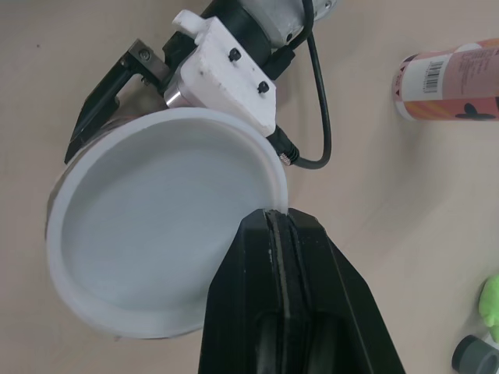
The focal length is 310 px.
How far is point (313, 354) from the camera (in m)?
0.061
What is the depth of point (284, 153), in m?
0.159
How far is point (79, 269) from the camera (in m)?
0.081
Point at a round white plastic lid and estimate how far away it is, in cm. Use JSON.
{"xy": [150, 208], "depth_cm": 9.4}
